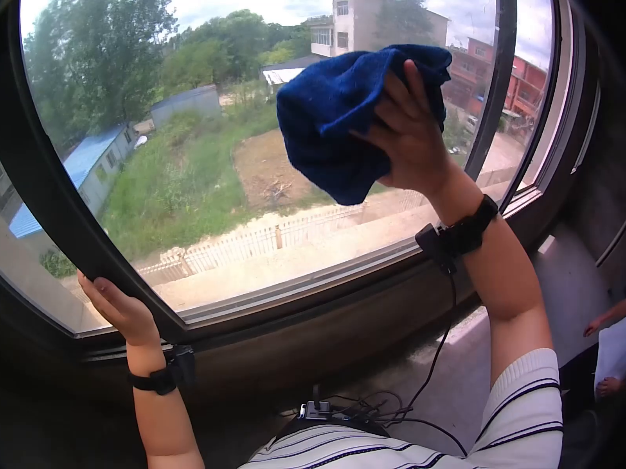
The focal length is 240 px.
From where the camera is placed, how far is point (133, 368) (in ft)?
0.729

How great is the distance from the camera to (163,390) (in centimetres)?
23.1

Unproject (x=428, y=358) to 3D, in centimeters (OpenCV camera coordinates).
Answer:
(82.4, 84.0, 137.3)

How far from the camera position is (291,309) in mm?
419

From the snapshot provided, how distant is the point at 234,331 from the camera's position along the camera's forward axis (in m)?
0.400

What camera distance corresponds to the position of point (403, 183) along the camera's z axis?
0.239 meters

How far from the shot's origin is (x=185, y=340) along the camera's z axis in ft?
1.221

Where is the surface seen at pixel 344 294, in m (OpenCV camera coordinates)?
(0.061, 0.113, 0.450)

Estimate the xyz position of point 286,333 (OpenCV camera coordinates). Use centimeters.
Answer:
(-5.4, 21.3, 49.0)

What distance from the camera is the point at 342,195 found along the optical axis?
0.216 metres

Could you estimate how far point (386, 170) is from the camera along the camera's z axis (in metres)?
0.221

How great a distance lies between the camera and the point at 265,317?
0.407m
